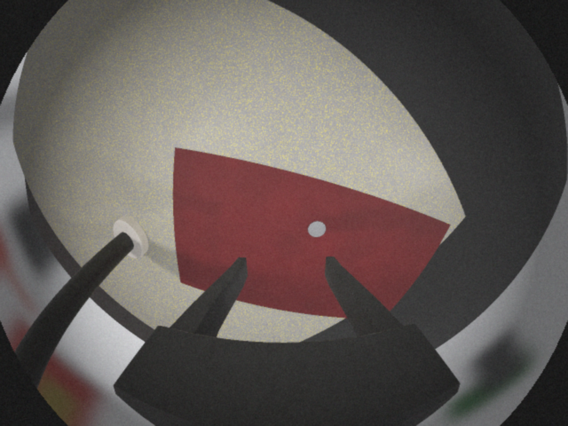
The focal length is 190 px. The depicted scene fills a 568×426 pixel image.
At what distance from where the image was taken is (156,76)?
0.583 ft

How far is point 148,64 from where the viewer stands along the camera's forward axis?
16.7cm

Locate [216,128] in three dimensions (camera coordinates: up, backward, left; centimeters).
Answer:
(10.8, -21.4, 8.6)

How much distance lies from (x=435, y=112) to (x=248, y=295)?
1.302 meters

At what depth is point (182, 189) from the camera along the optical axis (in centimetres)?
25.1

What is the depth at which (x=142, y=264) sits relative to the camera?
33.4 cm

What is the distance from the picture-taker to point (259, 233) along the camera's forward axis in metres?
0.276

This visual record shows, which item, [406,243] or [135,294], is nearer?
[406,243]

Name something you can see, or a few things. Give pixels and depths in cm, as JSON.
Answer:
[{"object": "coin", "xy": [317, 229], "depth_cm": 26.6}]

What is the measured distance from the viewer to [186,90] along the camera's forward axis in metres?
0.191

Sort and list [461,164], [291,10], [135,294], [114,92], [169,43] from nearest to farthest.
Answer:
[169,43] < [114,92] < [135,294] < [291,10] < [461,164]

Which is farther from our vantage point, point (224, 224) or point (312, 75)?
point (224, 224)

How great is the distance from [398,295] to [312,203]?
296 mm

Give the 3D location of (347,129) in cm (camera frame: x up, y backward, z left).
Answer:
(10.3, -20.8, -7.8)

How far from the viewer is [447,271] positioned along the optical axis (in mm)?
1268

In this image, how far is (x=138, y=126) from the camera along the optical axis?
210 mm

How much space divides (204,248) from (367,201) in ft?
0.874

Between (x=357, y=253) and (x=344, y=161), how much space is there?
14.8 centimetres
